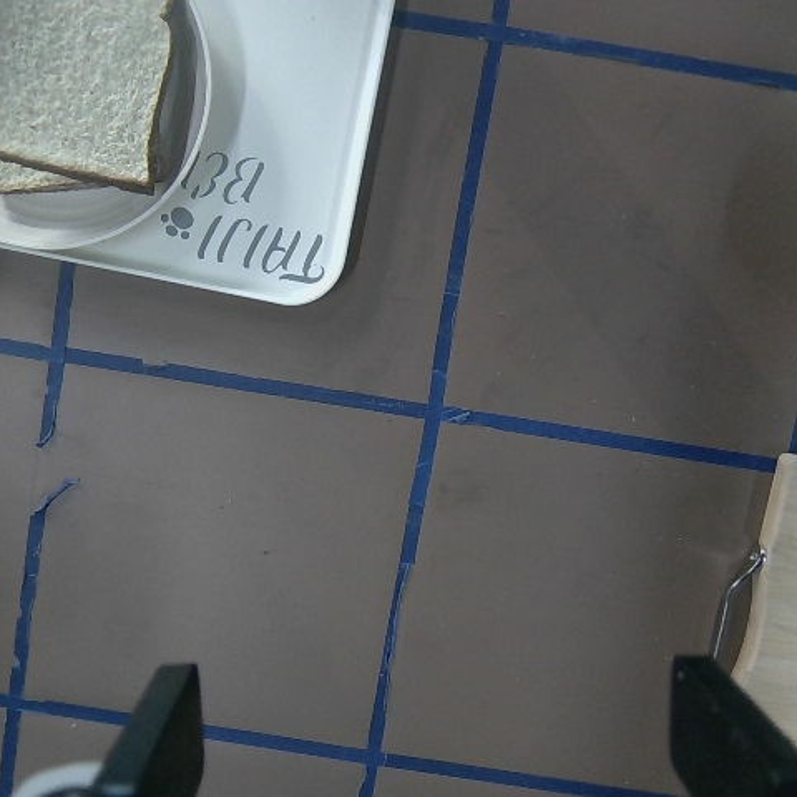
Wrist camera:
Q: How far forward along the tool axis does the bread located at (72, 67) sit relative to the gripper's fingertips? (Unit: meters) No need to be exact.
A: approx. 0.30 meters
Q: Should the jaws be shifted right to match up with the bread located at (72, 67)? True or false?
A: false
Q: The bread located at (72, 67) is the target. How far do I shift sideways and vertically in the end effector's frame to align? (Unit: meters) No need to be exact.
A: left: 0.18 meters and up: 0.22 meters
